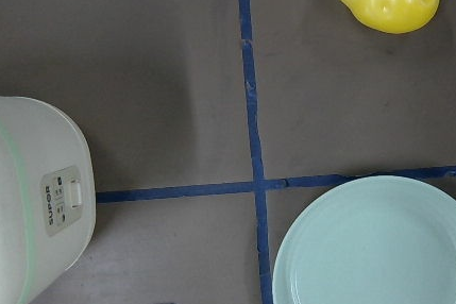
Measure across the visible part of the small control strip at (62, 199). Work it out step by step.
True size: about 4.1 cm
Edges: (59, 171), (65, 226)
Apparent size = sqrt((65 - 59)^2 + (226 - 171)^2) = 55 px
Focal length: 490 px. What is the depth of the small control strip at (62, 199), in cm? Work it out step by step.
Depth = focal length * true size / apparent size = 490 * 4.1 / 55 = 36.5 cm
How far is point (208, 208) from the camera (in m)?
0.461
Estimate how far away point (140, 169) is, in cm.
45.7
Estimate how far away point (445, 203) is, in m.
0.446
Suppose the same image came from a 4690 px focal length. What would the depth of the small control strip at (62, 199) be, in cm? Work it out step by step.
Depth = focal length * true size / apparent size = 4690 * 4.1 / 55 = 349.6 cm
